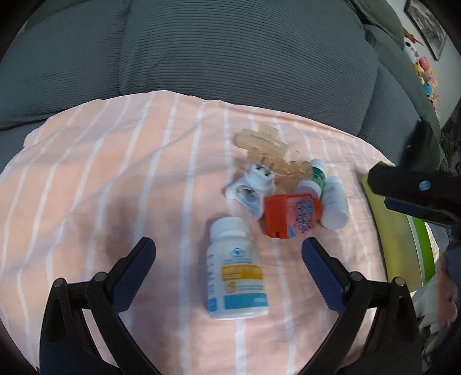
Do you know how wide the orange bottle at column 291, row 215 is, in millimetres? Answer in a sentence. The width across the orange bottle at column 291, row 215 works out to 45 millimetres.
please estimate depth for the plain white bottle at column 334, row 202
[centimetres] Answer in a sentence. From the lens, the plain white bottle at column 334, row 202 is about 20.6 centimetres away.
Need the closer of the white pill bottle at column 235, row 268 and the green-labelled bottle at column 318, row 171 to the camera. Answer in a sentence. Between the white pill bottle at column 235, row 268 and the green-labelled bottle at column 318, row 171, the one more in the foreground is the white pill bottle.
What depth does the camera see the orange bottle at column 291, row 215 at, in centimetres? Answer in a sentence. The orange bottle at column 291, row 215 is at a depth of 17.2 centimetres.
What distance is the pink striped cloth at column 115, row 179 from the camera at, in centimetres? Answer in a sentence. The pink striped cloth at column 115, row 179 lies at roughly 19.2 centimetres from the camera.
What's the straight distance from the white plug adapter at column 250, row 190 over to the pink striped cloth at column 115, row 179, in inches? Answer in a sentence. distance from the white plug adapter at column 250, row 190 to the pink striped cloth at column 115, row 179 is roughly 6.8 inches
